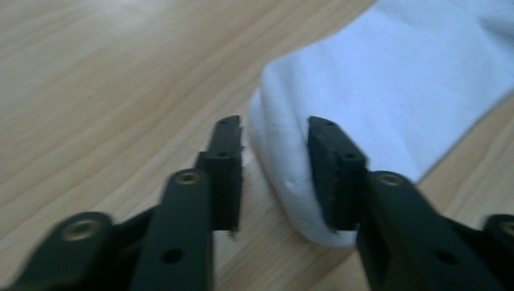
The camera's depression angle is 68 degrees.
